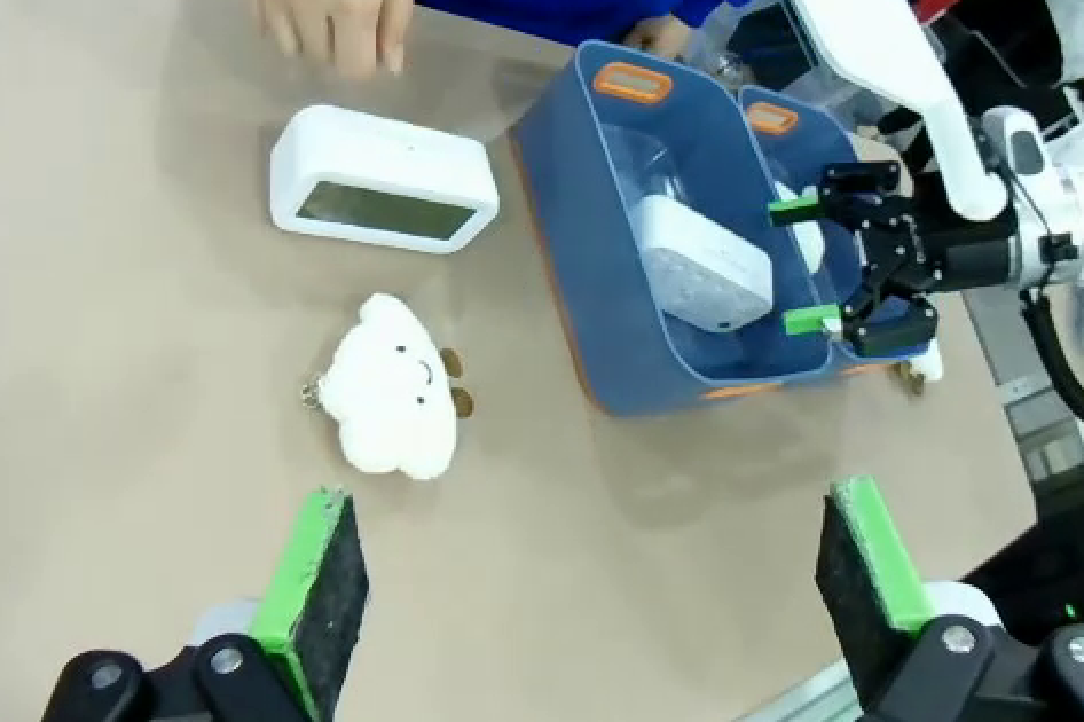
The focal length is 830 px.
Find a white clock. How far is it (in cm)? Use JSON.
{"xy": [354, 175], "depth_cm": 45.2}
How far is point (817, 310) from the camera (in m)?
0.558
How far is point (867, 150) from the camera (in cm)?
111.8
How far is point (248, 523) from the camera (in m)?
0.396
